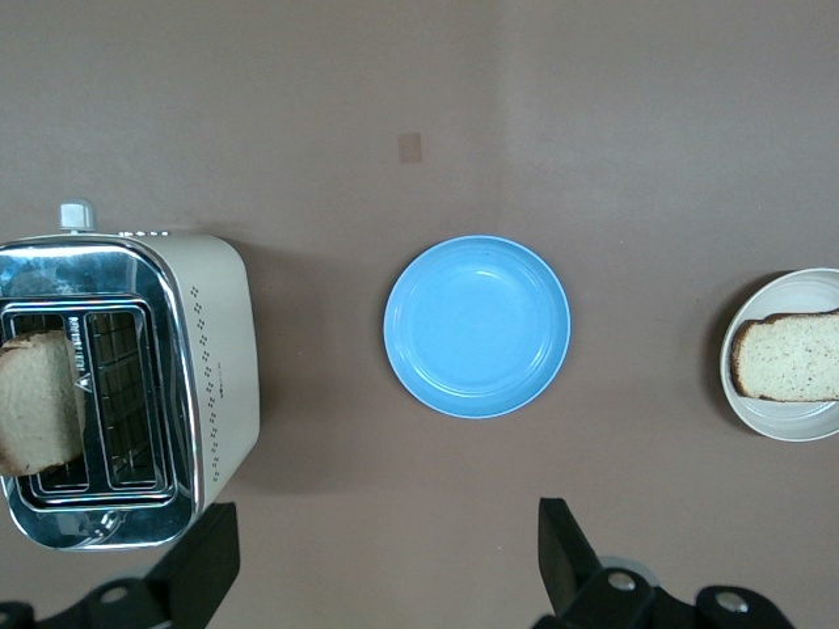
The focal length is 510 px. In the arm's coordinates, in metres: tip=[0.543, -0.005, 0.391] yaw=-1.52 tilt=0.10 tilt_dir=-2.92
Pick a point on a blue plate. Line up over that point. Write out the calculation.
Blue plate: pixel (476, 313)
Spot straight below the gripper: (407, 311)
Gap right in the image: about 0.074 m
Gap up in the image: about -0.005 m
Image right, in the arm's axes = (cos(yaw), sin(yaw)) = (cos(-1.52), sin(-1.52)) = (0.051, -0.999)
Image up, in the arm's axes = (-sin(yaw), cos(yaw)) = (0.999, 0.051)
Move = gap right * image right + gap up * image up = 0.074 * (0.051, -0.999) + (-0.005) * (0.999, 0.051) = (-0.001, -0.074) m
Target = tip + move = (0.543, -0.005) + (-0.001, -0.074) = (0.542, -0.079) m
Distance to move = sqrt((-0.001)^2 + (-0.074)^2) = 0.074 m
Lined up already (within 0.02 m)? 0.074 >= 0.02, so no
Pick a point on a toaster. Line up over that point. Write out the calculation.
Toaster: pixel (150, 307)
Spot straight below the gripper: (407, 311)
Gap right in the image: about -0.183 m
Gap up in the image: about 0.036 m
Image right, in the arm's axes = (cos(yaw), sin(yaw)) = (cos(-1.52), sin(-1.52)) = (0.051, -0.999)
Image up, in the arm's axes = (-sin(yaw), cos(yaw)) = (0.999, 0.051)
Move = gap right * image right + gap up * image up = -0.183 * (0.051, -0.999) + 0.036 * (0.999, 0.051) = (0.027, 0.185) m
Target = tip + move = (0.543, -0.005) + (0.027, 0.185) = (0.570, 0.180) m
Distance to move = sqrt(0.027^2 + 0.185^2) = 0.187 m
Lined up already (within 0.02 m)? 0.187 >= 0.02, so no
